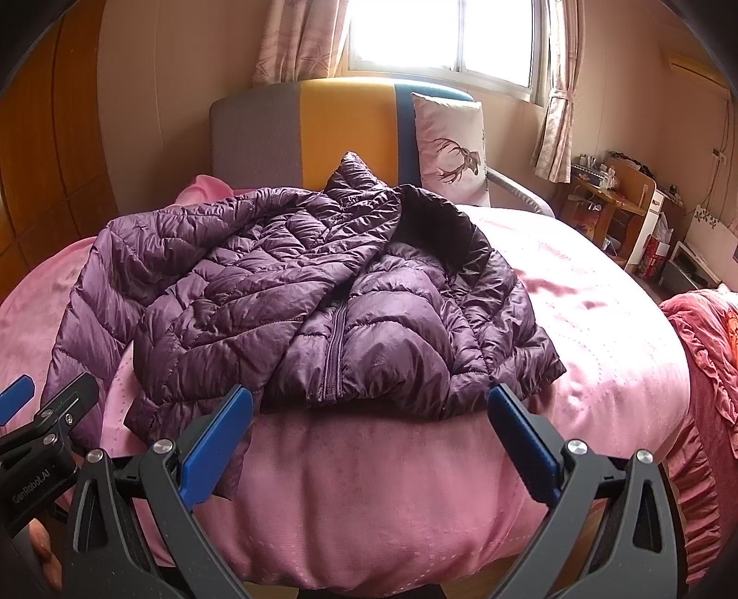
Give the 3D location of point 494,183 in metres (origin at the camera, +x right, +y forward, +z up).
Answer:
(0.549, 1.072, 0.543)

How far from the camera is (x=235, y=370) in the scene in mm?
173

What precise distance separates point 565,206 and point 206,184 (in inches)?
81.53

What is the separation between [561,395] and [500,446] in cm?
9.8

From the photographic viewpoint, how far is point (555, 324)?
33.0cm

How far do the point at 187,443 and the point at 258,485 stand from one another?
0.142 meters

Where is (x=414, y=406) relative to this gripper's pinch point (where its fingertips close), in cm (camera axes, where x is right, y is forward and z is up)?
(3.5, 8.4, -4.2)

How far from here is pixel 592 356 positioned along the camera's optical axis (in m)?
0.280

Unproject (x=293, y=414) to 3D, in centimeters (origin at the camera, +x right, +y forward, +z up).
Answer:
(-6.4, 22.8, -9.2)

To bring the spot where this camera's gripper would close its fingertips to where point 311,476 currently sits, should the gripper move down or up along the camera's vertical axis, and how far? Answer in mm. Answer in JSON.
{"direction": "down", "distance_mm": 94}

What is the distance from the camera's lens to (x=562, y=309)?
355 mm

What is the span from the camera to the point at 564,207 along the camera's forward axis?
1.527m

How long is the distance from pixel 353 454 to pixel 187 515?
0.590ft

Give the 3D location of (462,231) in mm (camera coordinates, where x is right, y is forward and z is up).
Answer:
(124, 354, 100)

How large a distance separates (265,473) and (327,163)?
109.3cm

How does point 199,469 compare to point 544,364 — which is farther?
point 544,364

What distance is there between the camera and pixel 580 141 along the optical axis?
4.350 ft

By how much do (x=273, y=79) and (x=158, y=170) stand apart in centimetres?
76.7

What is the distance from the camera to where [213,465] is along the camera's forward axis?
78mm

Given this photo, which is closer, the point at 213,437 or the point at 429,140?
the point at 213,437

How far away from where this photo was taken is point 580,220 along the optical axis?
1.438m

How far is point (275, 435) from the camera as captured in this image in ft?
0.690

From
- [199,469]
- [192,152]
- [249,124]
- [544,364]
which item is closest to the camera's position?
[199,469]

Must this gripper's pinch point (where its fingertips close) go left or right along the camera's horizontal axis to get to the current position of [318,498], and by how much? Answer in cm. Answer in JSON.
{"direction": "left", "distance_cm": 3.8}

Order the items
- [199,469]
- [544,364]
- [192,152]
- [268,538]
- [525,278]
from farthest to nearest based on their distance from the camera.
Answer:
1. [192,152]
2. [525,278]
3. [544,364]
4. [268,538]
5. [199,469]

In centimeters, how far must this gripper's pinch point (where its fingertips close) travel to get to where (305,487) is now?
12.4

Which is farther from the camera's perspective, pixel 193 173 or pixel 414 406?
pixel 193 173
